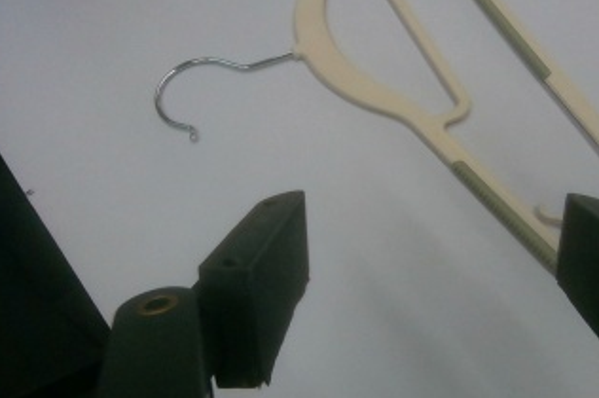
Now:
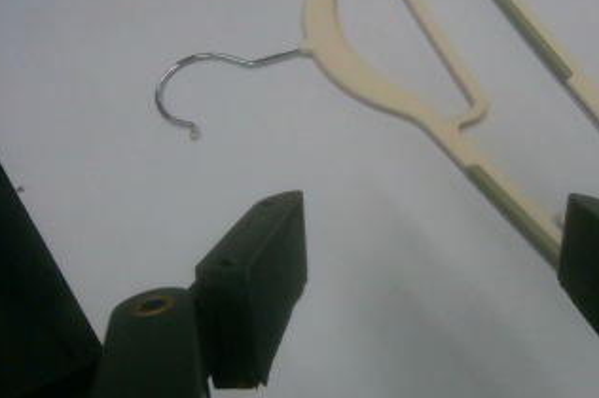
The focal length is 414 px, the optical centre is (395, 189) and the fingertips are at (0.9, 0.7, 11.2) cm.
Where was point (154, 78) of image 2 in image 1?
[152, 82]
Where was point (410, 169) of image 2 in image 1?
[400, 167]
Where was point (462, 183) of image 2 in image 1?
[450, 180]
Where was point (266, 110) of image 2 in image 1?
[262, 113]
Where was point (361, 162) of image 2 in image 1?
[354, 161]
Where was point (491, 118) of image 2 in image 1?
[475, 116]
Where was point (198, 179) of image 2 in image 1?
[199, 179]
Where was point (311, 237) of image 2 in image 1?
[311, 234]
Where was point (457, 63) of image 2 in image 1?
[442, 64]
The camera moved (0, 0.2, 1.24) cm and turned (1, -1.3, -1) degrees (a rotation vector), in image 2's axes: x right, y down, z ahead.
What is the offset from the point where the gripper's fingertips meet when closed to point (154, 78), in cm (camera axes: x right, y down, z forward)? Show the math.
In image 1: (152, 82)
Lens distortion: small
With the camera's turn undone = (152, 82) rotated by (-1, 1.3, 1) degrees = (167, 87)
Parallax in x = 167 - 154 = 13 px
Pixels from centre = 167 - 395 = -228 px
Depth = (focal length * move right - pixels from centre * move ahead) / parallax = (414 * 0 - (-228) * 1.24) / 13 = (0 - (-282.72)) / 13 = 282.72 / 13 = 21.7 cm
Right of the camera = (x - centre x) * depth / focal length = (154 - 395) * 21.7 / 414 = -12.6 cm
Down from the camera = (y - centre y) * depth / focal length = (78 - 189) * 21.7 / 414 = -5.8 cm
Offset = (right, down, depth) - fingertips = (-12.6, -5.8, 21.7) - (0.9, 0.7, 11.2) = (-13.5, -6.5, 10.5) cm
Between the fingers? no
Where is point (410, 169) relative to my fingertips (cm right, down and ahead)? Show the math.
In image 1: (400, 167)
Lens distortion: small
With the camera's turn undone = (400, 167) rotated by (-1, 1.3, 1) degrees = (410, 174)
Parallax in y = 174 - 169 = 5 px, too small to triangulate
Depth by eye ≈ 19.4 cm
Right of the camera = (x - centre x) * depth / focal length = (410 - 395) * 19.4 / 414 = 0.7 cm
Down from the camera = (y - centre y) * depth / focal length = (169 - 189) * 19.4 / 414 = -0.9 cm
Offset = (right, down, depth) - fingertips = (0.7, -0.9, 19.4) - (0.9, 0.7, 11.2) = (-0.2, -1.6, 8.2) cm
Between the fingers? no
